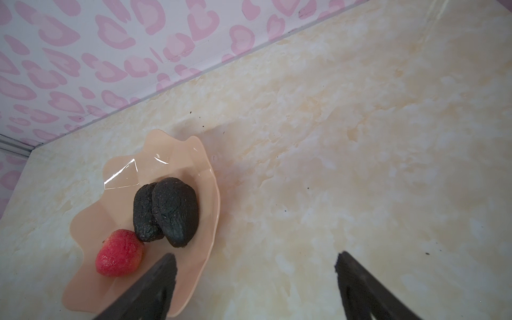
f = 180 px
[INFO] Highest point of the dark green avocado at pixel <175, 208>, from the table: 0.066 metres.
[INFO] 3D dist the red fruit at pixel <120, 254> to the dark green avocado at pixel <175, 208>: 0.091 metres.
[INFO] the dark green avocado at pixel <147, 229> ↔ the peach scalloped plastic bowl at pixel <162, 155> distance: 0.111 metres.
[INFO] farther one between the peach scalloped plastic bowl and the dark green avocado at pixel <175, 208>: The peach scalloped plastic bowl.
